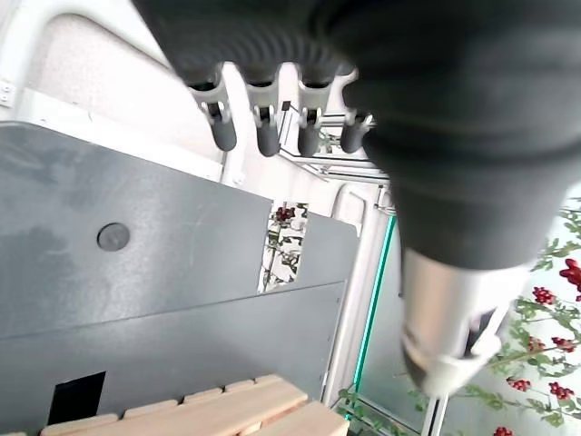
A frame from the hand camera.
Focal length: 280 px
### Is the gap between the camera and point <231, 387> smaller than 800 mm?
yes

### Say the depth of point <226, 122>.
143 mm

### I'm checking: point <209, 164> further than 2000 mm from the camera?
no

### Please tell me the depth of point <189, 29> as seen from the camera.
69 mm

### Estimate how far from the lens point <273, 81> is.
119 mm

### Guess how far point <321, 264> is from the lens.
572 mm

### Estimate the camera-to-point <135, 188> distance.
240 mm

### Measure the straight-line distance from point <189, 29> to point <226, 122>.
74 mm

